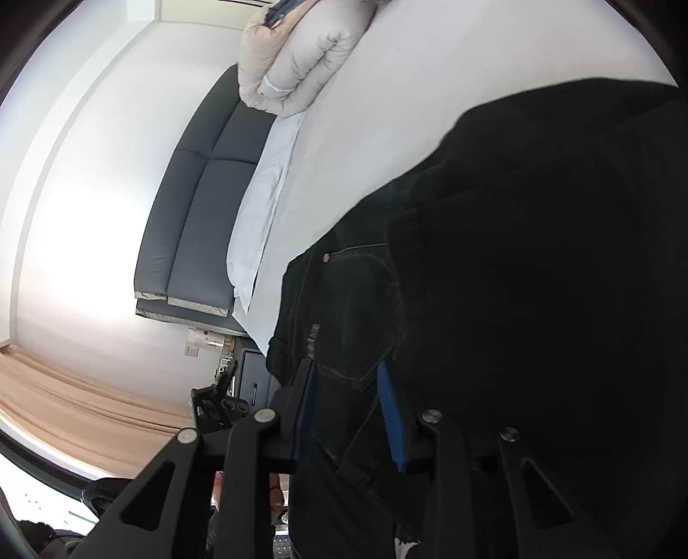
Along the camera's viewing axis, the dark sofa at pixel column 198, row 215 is 125.0 cm out.
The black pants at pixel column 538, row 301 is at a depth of 9.6 cm.
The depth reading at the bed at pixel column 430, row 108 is 21.4 cm.
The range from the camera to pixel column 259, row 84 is 83.6 cm.
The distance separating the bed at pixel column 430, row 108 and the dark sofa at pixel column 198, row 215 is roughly 138.6 cm.
